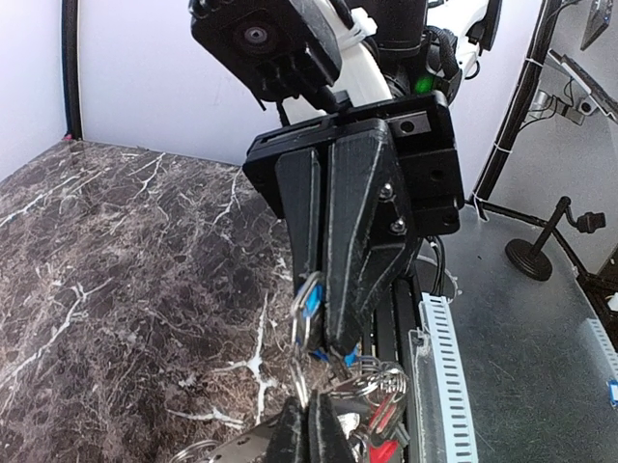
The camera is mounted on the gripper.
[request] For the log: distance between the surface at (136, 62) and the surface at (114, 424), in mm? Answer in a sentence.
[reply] The Euclidean distance from the surface at (136, 62) to the surface at (114, 424) measures 703 mm.
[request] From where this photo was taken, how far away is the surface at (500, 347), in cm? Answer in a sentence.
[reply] In this image, the depth of the surface at (500, 347) is roughly 37.0 cm.
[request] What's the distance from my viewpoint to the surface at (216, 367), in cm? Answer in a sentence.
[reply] The surface at (216, 367) has a depth from the camera of 30.3 cm.
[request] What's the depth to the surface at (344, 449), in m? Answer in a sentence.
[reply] The camera is separated from the surface at (344, 449) by 0.062 m.
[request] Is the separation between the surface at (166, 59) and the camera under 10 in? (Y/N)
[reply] N
